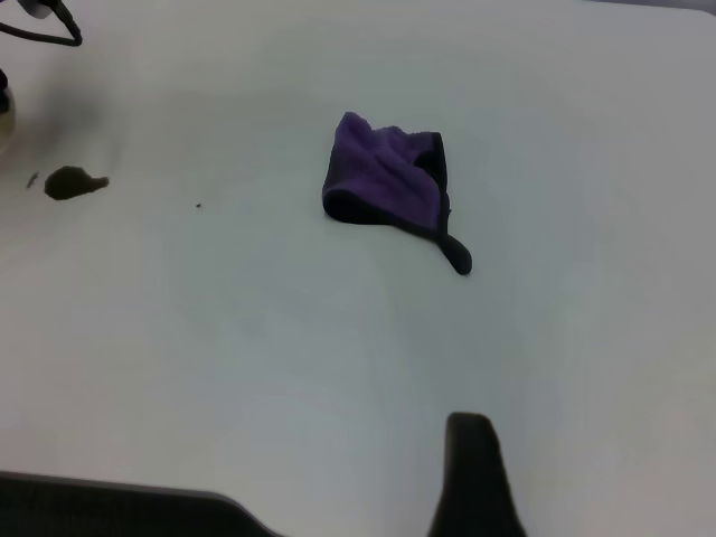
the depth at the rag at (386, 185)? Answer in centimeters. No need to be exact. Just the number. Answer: 62
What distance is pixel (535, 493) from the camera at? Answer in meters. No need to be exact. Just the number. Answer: 0.47
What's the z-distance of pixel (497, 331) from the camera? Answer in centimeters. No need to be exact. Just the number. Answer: 54
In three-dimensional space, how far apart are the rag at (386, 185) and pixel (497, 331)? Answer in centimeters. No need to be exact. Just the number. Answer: 17
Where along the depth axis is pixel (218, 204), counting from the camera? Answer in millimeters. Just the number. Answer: 620
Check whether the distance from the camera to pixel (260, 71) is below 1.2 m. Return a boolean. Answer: true
